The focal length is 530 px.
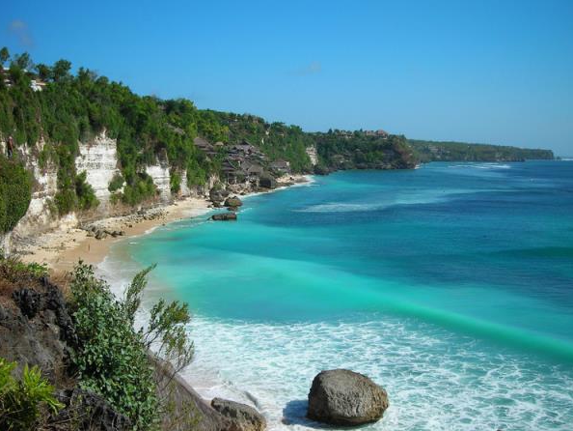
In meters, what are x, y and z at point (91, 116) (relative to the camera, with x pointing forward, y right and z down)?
(41.33, -15.16, -7.67)

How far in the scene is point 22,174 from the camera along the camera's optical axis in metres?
26.9

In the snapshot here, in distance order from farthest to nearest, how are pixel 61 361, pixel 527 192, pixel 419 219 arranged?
pixel 527 192, pixel 419 219, pixel 61 361

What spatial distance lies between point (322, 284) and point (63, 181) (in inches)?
830

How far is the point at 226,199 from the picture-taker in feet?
191

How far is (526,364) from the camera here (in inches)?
644

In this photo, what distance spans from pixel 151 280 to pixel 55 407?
60.3ft

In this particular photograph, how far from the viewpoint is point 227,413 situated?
12.2 m

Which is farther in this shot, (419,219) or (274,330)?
(419,219)

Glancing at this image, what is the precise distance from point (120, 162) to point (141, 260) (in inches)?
734

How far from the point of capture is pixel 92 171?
40923mm

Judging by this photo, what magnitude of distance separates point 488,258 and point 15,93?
29740mm

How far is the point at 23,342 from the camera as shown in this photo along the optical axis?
997 centimetres

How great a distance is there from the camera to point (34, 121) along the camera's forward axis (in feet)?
109

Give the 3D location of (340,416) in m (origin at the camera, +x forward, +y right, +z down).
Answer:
(12.48, 1.26, 4.71)

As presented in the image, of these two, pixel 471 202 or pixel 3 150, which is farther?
pixel 471 202

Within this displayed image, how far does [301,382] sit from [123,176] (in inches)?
1362

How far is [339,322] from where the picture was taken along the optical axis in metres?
20.1

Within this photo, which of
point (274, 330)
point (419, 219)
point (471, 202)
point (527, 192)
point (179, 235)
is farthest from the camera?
point (527, 192)

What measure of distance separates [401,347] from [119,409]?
1079 centimetres

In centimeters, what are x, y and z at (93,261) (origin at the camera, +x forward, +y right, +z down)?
(2837, -1031, 244)

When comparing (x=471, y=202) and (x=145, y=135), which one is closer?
(x=145, y=135)

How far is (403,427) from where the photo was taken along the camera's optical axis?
1262 cm
